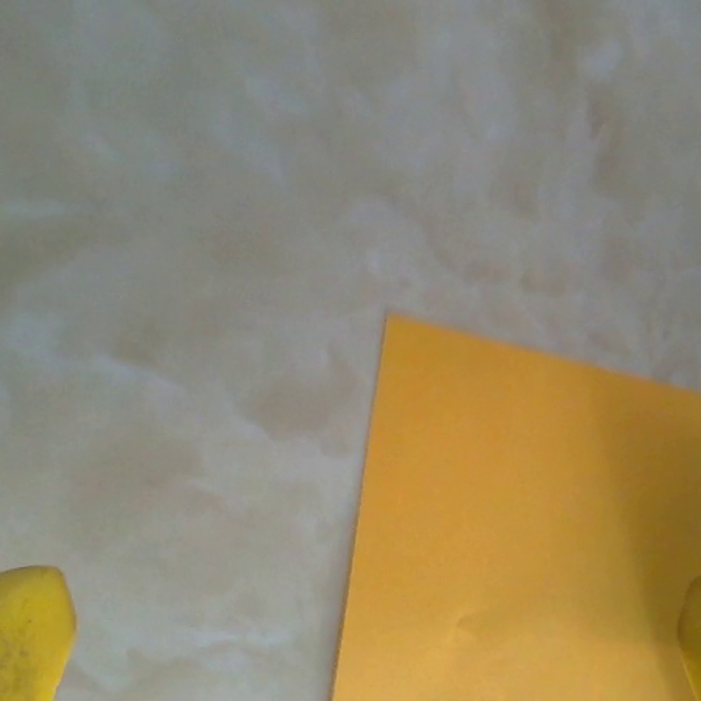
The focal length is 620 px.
| left/right shift for the paper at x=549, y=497 | 6.0 centimetres to the right. |
| the paper forward separation from the gripper tips along the gripper's pointing direction | 10.3 centimetres. |
